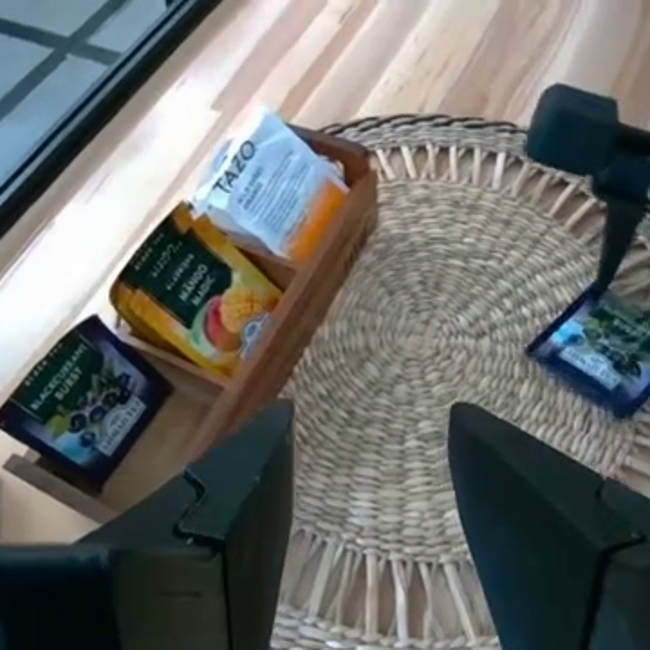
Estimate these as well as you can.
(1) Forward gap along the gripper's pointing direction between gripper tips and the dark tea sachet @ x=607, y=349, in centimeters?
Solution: Around 19.9 centimeters to go.
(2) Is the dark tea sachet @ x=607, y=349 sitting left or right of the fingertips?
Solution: For the dark tea sachet @ x=607, y=349, it's right.
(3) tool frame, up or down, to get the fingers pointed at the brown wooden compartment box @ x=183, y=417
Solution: You'd move down.
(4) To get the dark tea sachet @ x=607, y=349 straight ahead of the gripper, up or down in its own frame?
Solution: You'd move down.
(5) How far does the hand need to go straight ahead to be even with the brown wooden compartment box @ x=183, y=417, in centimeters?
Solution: Roughly 17.7 centimeters.
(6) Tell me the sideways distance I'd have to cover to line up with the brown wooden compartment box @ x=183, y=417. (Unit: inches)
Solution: Looks like 3.5 inches to the left.
